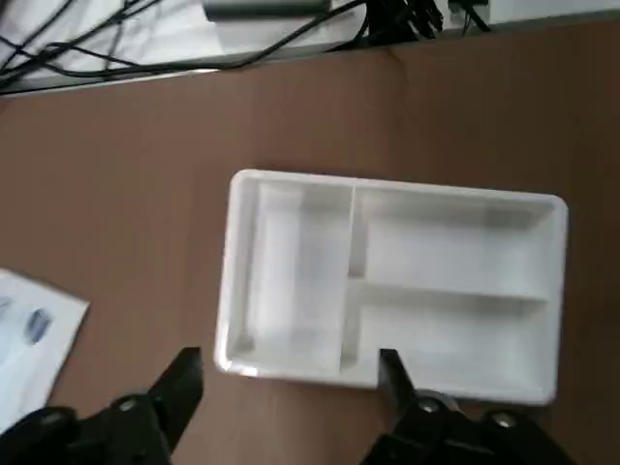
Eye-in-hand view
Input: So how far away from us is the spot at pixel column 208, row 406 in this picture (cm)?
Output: 29.8 centimeters
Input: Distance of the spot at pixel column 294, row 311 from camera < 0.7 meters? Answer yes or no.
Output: yes
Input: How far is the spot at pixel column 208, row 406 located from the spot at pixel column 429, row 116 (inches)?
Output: 11.4 inches
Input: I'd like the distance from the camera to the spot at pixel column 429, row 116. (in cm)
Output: 29.9 centimeters
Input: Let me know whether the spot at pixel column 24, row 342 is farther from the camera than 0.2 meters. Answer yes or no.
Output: yes
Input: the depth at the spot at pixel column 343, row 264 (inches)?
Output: 11.6 inches
